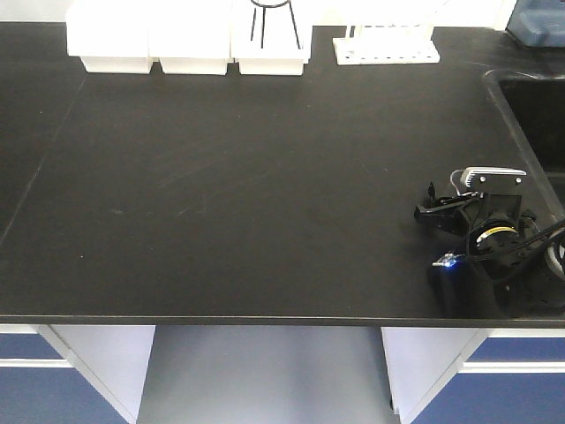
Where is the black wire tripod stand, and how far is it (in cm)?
(292, 17), 101.3 cm
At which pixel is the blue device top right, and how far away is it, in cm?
(531, 22), 94.8 cm
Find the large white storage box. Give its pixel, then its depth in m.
(94, 28), 0.925 m
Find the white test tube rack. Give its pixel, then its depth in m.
(369, 44), 0.936 m
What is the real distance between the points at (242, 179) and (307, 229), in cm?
14.7
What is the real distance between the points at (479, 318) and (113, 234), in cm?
52.3
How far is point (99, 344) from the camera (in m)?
0.855
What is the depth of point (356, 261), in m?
0.612
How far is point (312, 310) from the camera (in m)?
0.563
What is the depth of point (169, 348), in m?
1.327
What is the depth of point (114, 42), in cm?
99.0
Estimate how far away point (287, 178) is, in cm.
72.4
